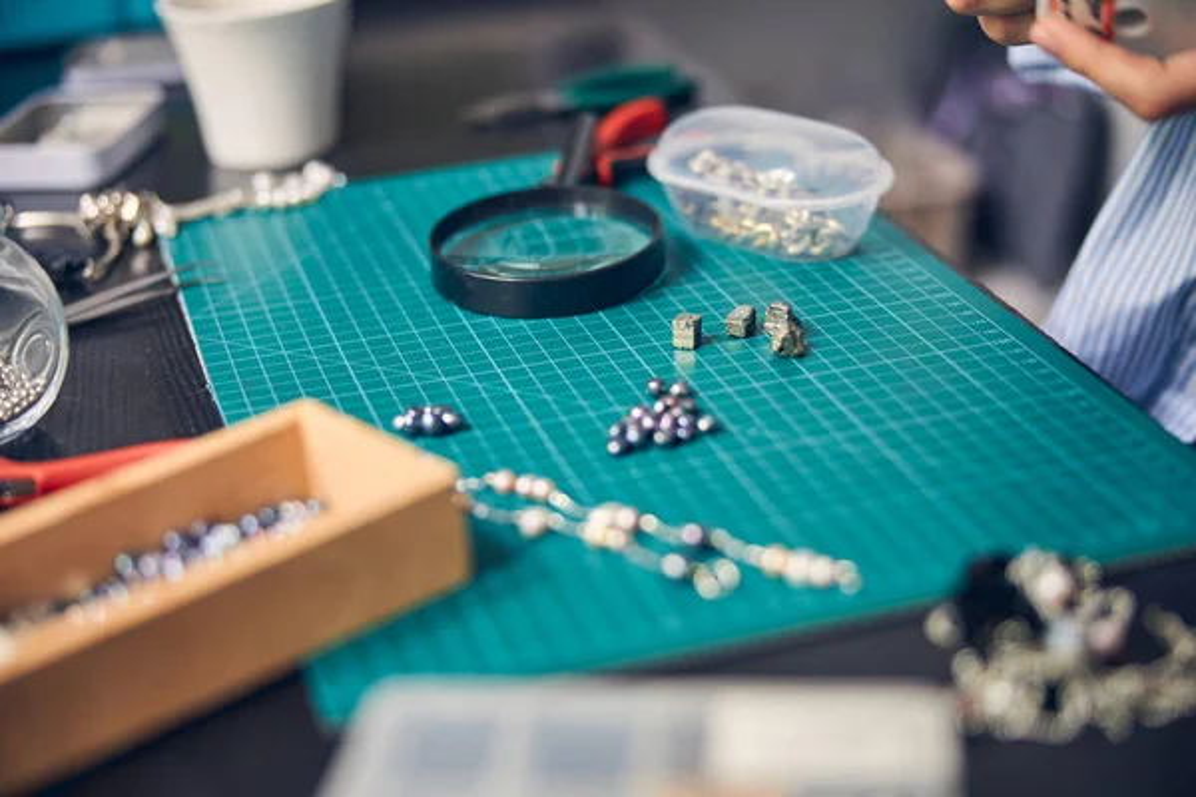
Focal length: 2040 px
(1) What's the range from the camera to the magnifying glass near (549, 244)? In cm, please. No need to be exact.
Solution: About 87 cm.
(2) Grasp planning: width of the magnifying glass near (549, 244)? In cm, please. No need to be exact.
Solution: About 10 cm.
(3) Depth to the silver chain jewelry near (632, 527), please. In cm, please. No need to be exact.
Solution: About 69 cm.
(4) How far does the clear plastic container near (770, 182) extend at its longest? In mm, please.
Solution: About 99 mm.
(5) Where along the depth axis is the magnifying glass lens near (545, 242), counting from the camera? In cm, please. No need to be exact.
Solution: About 87 cm.
